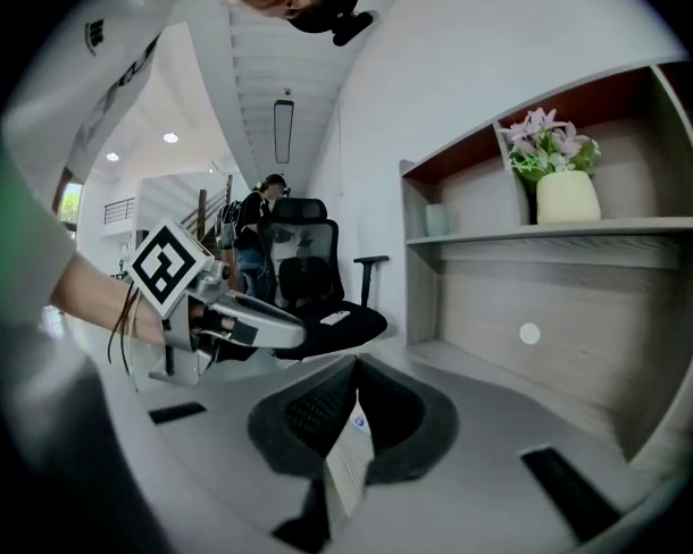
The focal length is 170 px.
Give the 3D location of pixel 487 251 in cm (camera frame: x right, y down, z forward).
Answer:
(34.7, -6.1, 34.2)

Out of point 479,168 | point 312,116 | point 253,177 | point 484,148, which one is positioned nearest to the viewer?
point 484,148

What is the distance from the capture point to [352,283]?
131.2 centimetres

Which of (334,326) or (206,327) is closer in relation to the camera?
(206,327)

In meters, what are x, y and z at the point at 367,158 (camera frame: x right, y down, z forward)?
(0.122, -0.729, 0.912)

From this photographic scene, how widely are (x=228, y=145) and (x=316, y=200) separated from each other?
2.022 metres

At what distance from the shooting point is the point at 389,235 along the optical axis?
2.585 feet

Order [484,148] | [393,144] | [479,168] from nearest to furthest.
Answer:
[484,148], [479,168], [393,144]

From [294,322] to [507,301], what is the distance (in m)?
0.458

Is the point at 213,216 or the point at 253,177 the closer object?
the point at 253,177

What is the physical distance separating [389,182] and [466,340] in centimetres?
73.1

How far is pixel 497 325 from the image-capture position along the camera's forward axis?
13.33 inches

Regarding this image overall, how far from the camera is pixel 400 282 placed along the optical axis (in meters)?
0.734

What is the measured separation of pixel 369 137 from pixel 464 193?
0.786m

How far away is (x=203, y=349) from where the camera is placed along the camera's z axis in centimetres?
14.6

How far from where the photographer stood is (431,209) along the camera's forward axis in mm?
434

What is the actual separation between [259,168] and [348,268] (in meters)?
2.957

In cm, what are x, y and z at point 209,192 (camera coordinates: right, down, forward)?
(-376.1, -224.9, 369.2)

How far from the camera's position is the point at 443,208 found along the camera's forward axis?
41.8cm

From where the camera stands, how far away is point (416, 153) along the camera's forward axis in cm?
53.7

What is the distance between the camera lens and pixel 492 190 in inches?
12.29

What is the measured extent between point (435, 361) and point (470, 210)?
1.412 ft
